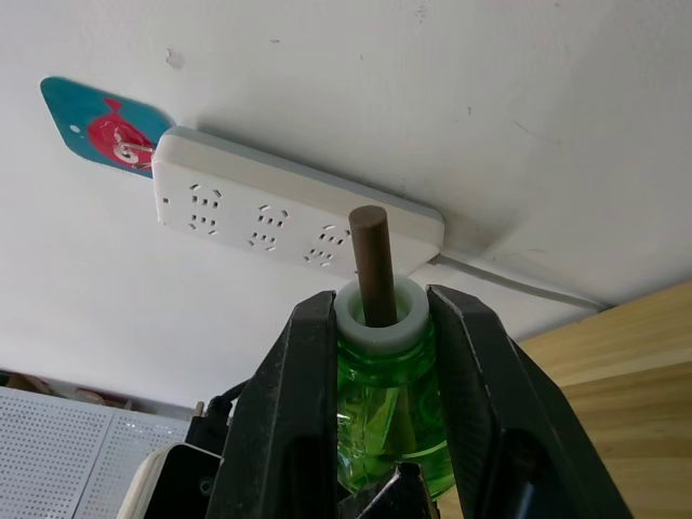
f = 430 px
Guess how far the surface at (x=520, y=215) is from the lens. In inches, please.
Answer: 10.4 inches
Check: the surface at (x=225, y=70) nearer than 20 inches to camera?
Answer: yes
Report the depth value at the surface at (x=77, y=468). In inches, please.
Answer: 39.7 inches
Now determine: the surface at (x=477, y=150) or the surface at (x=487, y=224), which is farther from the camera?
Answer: the surface at (x=487, y=224)
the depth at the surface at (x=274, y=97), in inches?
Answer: 8.4 inches
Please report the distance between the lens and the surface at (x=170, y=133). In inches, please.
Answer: 9.0 inches
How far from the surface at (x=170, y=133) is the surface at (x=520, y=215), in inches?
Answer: 8.4 inches
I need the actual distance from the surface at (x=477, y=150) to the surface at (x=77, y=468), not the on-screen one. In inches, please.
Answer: 47.3 inches
